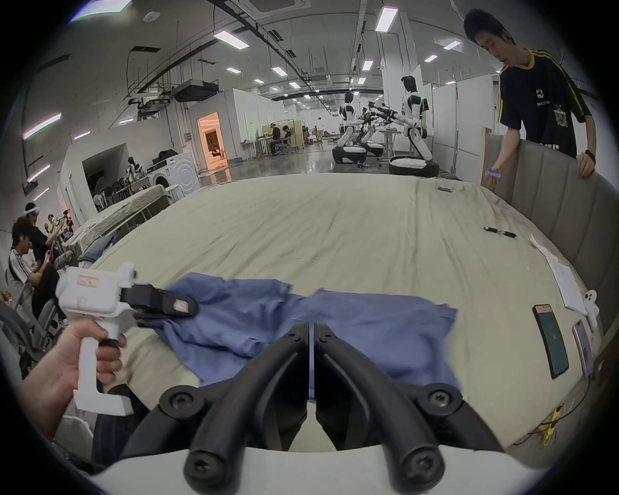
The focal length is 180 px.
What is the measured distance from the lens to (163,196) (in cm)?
161.0

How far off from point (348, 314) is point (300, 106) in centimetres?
850.6

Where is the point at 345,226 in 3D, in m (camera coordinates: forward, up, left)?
(0.459, 0.056, -0.092)

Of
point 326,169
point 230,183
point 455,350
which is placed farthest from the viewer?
point 326,169

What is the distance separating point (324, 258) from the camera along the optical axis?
1.174 ft

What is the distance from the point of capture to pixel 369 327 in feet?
0.615

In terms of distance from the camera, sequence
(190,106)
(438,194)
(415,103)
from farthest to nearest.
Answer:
(190,106) → (415,103) → (438,194)

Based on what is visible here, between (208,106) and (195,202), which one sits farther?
(208,106)

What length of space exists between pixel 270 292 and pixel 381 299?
0.162 meters

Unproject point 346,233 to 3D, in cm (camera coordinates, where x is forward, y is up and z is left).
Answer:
(42.8, 3.4, -8.7)

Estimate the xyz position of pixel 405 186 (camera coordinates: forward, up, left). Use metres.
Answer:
(0.715, 0.273, -0.425)

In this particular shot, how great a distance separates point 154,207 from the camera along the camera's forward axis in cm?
167.6

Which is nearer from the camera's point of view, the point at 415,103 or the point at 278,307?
the point at 278,307

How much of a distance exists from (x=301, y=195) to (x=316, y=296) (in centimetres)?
50.7

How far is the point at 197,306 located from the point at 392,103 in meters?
6.394

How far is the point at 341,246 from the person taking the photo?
389mm

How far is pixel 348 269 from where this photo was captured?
32.6cm

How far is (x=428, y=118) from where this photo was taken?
2818mm

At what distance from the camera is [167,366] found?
0.185 meters

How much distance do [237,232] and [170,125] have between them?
8404 millimetres

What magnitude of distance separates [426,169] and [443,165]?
1493 mm

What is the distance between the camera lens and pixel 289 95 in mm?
5958

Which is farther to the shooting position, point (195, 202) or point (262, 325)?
point (195, 202)
